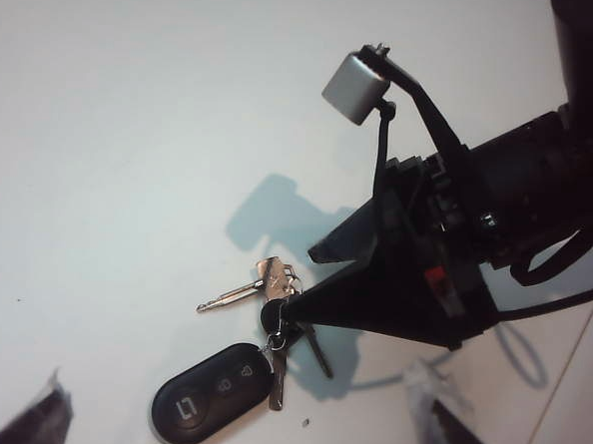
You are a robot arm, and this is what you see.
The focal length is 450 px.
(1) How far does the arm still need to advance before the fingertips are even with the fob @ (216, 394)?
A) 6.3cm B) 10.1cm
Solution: B
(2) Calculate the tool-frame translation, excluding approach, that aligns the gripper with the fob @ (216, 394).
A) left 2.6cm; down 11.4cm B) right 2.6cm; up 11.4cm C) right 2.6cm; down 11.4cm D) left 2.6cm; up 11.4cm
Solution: A
